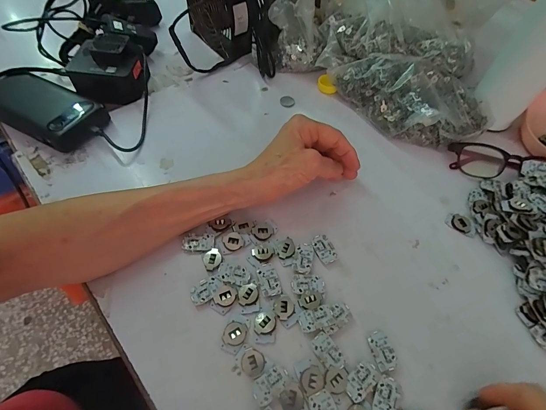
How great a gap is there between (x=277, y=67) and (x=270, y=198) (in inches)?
9.77

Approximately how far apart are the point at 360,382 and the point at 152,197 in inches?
8.88

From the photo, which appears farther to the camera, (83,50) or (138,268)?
(83,50)

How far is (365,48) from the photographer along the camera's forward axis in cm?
41.0

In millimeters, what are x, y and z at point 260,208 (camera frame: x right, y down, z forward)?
(-13, 3, 319)

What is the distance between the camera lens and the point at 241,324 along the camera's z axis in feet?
0.84

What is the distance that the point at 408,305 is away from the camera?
10.80 inches

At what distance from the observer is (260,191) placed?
0.29 m

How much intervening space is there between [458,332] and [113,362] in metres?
0.43

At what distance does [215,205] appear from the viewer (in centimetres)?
28.8

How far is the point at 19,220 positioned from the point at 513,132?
21.62 inches

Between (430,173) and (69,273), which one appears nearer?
(69,273)

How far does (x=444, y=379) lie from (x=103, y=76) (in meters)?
0.48

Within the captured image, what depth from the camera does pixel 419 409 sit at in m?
0.23

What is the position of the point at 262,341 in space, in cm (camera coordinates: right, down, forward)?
(-0.9, 11.2, 25.1)

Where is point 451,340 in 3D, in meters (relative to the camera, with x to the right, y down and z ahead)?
(0.151, 0.115, 0.261)

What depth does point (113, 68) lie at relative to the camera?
38.4 centimetres

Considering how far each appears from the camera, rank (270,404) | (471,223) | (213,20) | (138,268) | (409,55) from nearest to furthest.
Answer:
1. (270,404)
2. (138,268)
3. (471,223)
4. (409,55)
5. (213,20)

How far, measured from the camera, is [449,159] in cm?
37.7

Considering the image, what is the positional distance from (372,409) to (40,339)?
1129mm

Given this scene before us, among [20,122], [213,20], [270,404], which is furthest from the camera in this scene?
[213,20]

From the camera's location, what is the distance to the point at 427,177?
0.37 metres

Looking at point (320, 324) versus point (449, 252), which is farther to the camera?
point (449, 252)
